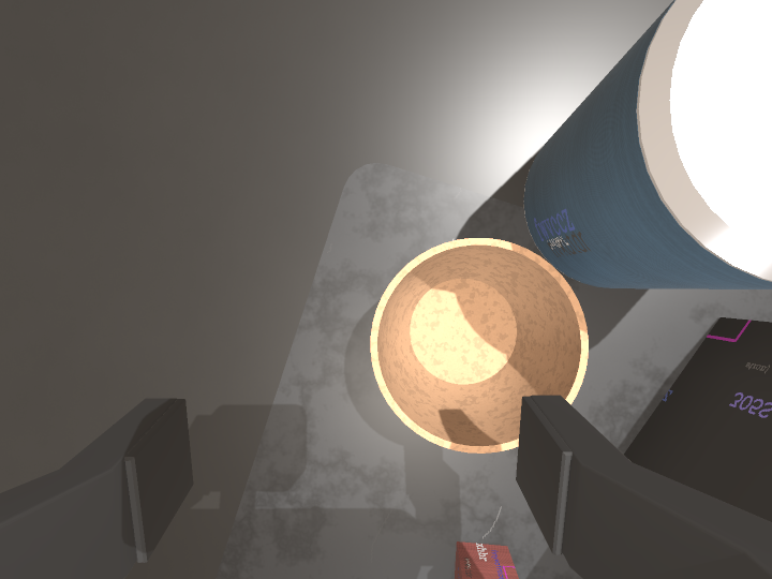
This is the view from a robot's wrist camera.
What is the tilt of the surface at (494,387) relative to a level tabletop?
70°.
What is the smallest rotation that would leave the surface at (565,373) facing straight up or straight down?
86°.
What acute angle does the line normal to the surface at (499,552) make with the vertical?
90°.
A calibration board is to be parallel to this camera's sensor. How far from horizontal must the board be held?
4°.
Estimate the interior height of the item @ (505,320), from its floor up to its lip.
1.9 inches.
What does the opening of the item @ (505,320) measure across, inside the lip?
2.6 inches.
